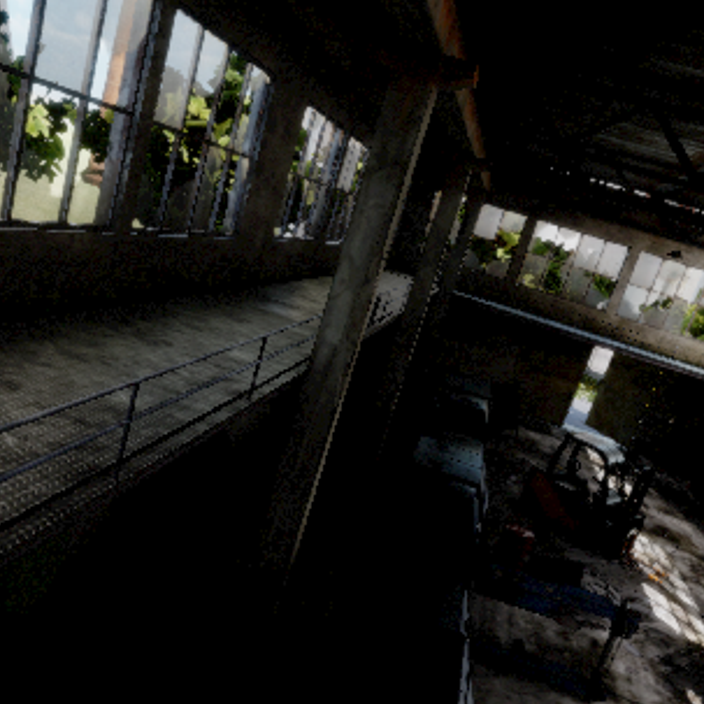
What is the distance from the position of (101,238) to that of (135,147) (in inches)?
43.7

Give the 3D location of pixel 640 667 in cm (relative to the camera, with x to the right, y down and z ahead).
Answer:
(510, 561, 1266)

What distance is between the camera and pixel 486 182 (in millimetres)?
25376

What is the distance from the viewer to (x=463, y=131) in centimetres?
1344

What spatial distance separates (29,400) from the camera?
18.1ft

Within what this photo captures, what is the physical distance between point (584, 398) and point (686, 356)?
609 inches

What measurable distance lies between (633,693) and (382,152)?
950cm

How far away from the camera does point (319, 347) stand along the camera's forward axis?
29.2 feet

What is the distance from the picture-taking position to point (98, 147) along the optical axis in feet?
90.2

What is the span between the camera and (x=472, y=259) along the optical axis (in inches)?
1324

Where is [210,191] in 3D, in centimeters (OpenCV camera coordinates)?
(-527, -584, 2841)

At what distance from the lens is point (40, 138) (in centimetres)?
2792

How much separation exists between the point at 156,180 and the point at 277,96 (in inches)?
665

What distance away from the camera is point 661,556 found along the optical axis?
18685mm

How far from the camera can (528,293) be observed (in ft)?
98.9

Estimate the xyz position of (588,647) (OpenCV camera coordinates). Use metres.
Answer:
(4.25, 5.31, 12.86)

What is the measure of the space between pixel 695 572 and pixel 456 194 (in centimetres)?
1114
